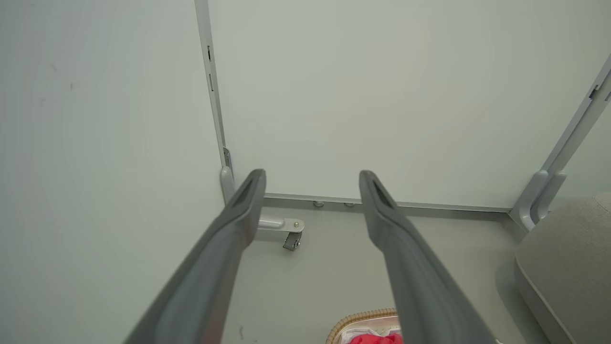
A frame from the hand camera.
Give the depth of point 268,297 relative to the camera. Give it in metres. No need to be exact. 0.56 metres
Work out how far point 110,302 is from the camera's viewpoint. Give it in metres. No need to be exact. 0.25 metres
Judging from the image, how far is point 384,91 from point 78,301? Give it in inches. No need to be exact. 25 inches
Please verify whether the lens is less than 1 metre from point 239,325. yes
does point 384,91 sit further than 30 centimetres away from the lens yes
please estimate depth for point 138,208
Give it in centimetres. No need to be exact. 29 centimetres
